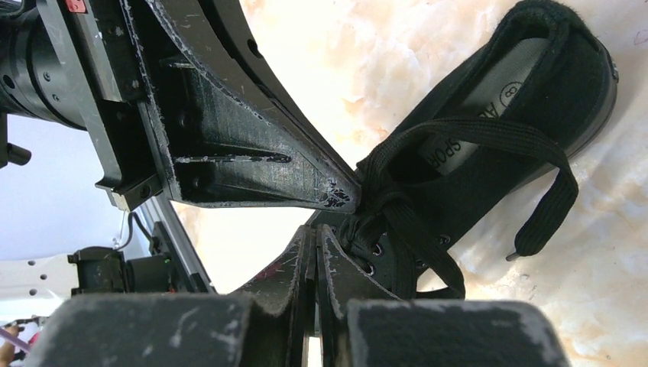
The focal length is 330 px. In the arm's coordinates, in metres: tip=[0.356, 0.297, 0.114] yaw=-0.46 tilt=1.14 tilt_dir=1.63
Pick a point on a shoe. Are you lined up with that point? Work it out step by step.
Shoe: pixel (516, 111)
Going straight down, the gripper lands at: (375, 226)
Offset right in the image ≈ 0.074 m
Offset up in the image ≈ 0.047 m
Image right, in the arm's axes = (cos(yaw), sin(yaw)) = (cos(-0.46), sin(-0.46)) = (0.896, -0.444)
Image up, in the arm's axes = (-sin(yaw), cos(yaw)) = (0.444, 0.896)
Move = offset right × image right + offset up × image up = 0.074 × (0.896, -0.444) + 0.047 × (0.444, 0.896) = (0.087, 0.009) m
Target = tip + move = (0.356, 0.297) + (0.087, 0.009) = (0.443, 0.306) m
Distance to move = √(0.087² + 0.009²) = 0.087 m
Lined up (within 0.02 m)? 0.087 ≥ 0.02, so no
